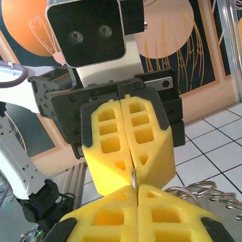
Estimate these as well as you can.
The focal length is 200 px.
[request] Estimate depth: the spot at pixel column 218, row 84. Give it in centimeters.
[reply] 78.8 cm
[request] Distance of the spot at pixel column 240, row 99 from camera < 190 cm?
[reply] yes
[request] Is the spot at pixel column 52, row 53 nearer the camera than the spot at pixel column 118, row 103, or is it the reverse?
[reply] the spot at pixel column 118, row 103
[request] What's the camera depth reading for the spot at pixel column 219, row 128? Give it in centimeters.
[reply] 66.3 cm
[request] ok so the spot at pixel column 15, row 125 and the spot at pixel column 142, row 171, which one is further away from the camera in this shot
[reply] the spot at pixel column 15, row 125
